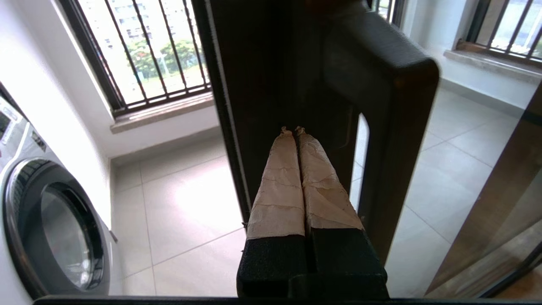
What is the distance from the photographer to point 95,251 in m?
0.96

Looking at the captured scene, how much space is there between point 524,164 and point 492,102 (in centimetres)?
190.2

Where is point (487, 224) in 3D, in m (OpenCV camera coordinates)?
(0.470, 0.147, 0.593)

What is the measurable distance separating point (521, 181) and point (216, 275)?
1.04 m

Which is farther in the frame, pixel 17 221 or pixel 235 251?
pixel 235 251

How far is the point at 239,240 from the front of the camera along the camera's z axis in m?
1.25

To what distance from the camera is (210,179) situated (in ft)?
5.03

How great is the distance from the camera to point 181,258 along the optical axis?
1208 mm

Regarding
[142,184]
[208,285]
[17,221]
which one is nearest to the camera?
[17,221]

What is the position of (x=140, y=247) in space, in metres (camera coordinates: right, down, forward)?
(-0.604, 0.416, 1.261)

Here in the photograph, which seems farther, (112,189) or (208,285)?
(112,189)

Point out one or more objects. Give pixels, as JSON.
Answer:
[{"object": "short dark bar handle", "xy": [394, 106]}]

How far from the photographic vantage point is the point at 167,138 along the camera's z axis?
5.748ft

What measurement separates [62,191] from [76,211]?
0.351ft

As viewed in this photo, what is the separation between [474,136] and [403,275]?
116.9cm

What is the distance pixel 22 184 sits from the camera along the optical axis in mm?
652

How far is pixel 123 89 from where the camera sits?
5.553 feet

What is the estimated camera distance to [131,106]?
1.72m
